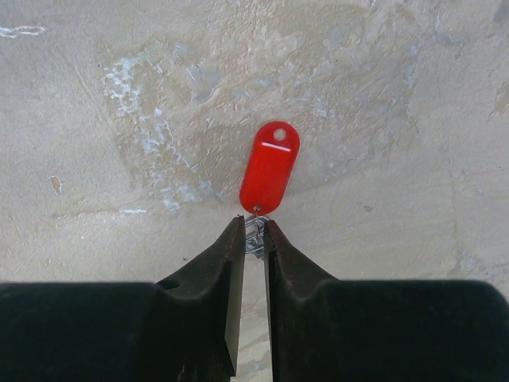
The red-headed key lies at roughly 0.146 m from the camera.
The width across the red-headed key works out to 0.021 m.
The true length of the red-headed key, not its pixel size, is 0.048 m.
